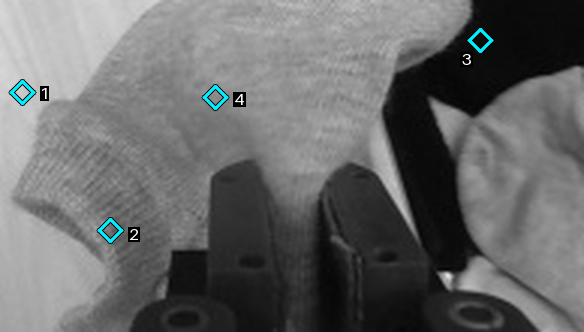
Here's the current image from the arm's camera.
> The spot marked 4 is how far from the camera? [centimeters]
Approx. 13.5 centimeters.
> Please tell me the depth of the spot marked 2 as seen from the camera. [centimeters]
Approx. 13.3 centimeters.
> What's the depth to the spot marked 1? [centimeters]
Approx. 26.4 centimeters.
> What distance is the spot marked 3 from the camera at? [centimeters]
Approx. 26.7 centimeters.
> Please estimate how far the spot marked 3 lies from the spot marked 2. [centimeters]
Approx. 18.5 centimeters.
